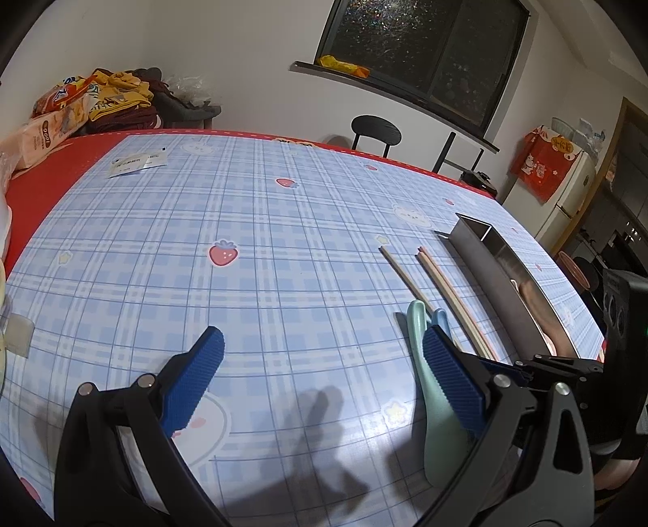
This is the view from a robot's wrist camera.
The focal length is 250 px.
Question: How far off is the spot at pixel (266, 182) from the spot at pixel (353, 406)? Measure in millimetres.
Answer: About 274 mm, straight-line.

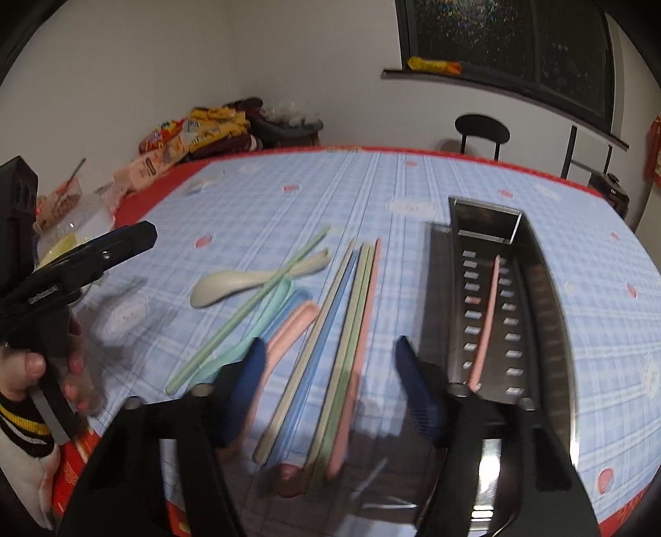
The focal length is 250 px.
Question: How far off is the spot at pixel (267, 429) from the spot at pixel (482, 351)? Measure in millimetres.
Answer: About 162 mm, straight-line.

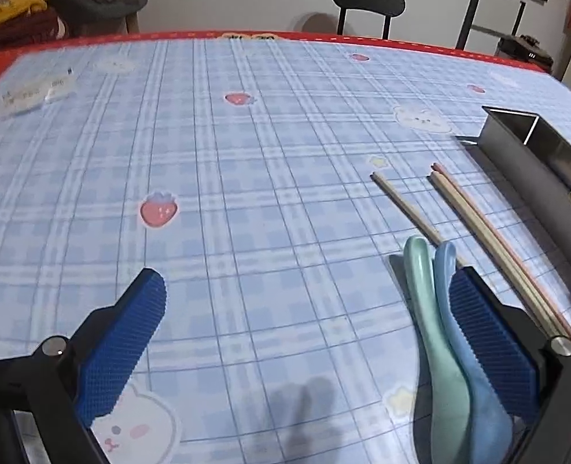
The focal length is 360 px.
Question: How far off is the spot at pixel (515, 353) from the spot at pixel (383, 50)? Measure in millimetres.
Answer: About 538 mm, straight-line.

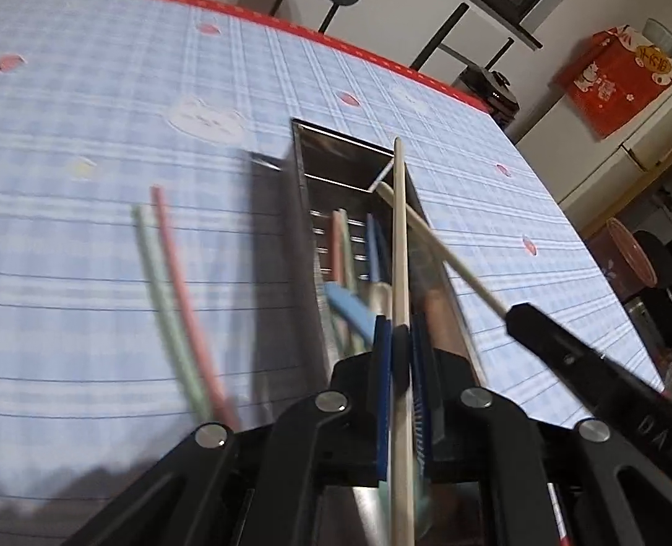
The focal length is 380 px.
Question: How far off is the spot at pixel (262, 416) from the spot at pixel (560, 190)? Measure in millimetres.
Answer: About 1872 mm, straight-line.

